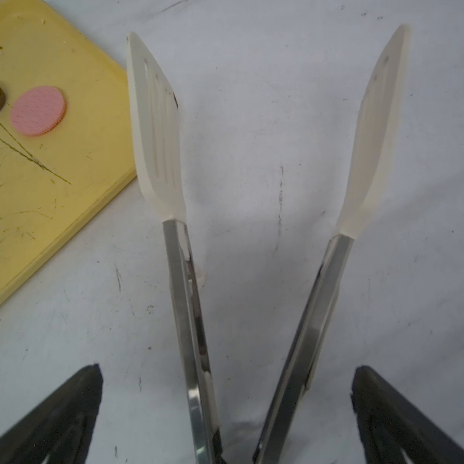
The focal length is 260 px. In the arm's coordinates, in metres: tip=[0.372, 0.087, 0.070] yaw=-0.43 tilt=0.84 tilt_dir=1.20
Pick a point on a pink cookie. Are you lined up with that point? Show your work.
Pink cookie: at (39, 108)
Going straight down, the gripper lands at: (233, 368)
Error right in the image ≈ -0.152 m
Error up in the image ≈ 0.171 m
Image right, in the arm's axes = (cos(yaw), sin(yaw)) = (cos(-0.43), sin(-0.43)) = (0.909, -0.417)
Image up, in the arm's axes = (-sin(yaw), cos(yaw)) = (0.417, 0.909)
Move = error right * image right + error up * image up = -0.152 * (0.909, -0.417) + 0.171 * (0.417, 0.909) = (-0.067, 0.219) m
New position = tip + move = (0.372, 0.087) + (-0.067, 0.219) = (0.305, 0.306) m
Length of the move = sqrt((-0.067)^2 + 0.219^2) = 0.229 m
Lined up (within 0.02 m)? 0.229 >= 0.02, so no
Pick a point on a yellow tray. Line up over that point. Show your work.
Yellow tray: at (16, 190)
Going straight down, the gripper lands at: (233, 368)
Error right in the image ≈ -0.155 m
Error up in the image ≈ 0.106 m
Image right, in the arm's axes = (cos(yaw), sin(yaw)) = (cos(-0.43), sin(-0.43)) = (0.909, -0.417)
Image up, in the arm's axes = (-sin(yaw), cos(yaw)) = (0.417, 0.909)
Move = error right * image right + error up * image up = -0.155 * (0.909, -0.417) + 0.106 * (0.417, 0.909) = (-0.097, 0.161) m
New position = tip + move = (0.372, 0.087) + (-0.097, 0.161) = (0.275, 0.248) m
Length of the move = sqrt((-0.097)^2 + 0.161^2) = 0.188 m
Lined up before moving (within 0.02 m)? 0.188 >= 0.02, so no
